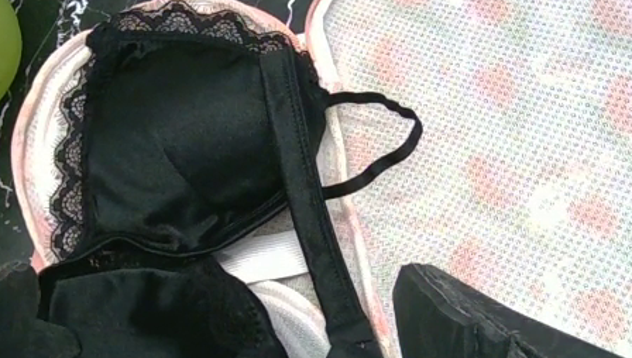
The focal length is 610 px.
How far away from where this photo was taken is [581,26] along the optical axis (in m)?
0.312

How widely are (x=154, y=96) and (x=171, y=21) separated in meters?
0.054

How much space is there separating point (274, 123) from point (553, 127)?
131 millimetres

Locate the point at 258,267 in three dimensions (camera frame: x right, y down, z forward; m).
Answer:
(-0.028, 0.042, 0.289)

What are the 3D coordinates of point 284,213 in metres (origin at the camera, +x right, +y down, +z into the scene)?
(-0.016, 0.017, 0.300)

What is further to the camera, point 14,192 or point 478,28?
point 14,192

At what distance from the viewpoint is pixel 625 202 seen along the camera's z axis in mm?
283

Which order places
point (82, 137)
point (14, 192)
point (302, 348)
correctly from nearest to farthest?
point (302, 348) → point (82, 137) → point (14, 192)

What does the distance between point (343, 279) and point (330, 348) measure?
3.2 cm

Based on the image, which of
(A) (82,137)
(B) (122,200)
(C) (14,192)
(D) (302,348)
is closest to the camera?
(D) (302,348)

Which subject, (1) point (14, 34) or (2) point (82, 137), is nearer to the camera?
(2) point (82, 137)

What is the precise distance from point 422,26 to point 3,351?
0.274 m

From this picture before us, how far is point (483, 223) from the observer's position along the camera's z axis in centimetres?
29.1

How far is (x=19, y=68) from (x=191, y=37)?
0.484 feet

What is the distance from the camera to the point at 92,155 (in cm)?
31.0

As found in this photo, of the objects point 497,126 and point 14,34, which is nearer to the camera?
point 497,126

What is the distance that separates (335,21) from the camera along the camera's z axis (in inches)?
13.57

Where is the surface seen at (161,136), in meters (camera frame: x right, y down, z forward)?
(-0.075, -0.021, 0.292)

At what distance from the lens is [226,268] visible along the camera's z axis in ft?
0.948

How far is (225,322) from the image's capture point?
0.259 meters

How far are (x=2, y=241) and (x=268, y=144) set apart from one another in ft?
0.605

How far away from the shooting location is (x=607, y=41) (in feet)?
1.003

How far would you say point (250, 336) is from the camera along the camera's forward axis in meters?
0.251
